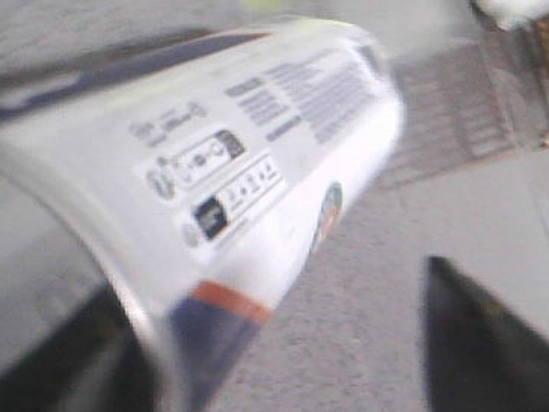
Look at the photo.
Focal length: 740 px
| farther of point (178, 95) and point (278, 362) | Point (278, 362). |
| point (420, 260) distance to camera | 461 millimetres. |
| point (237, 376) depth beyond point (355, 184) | 35 millimetres. |
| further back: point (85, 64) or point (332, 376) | Point (332, 376). |
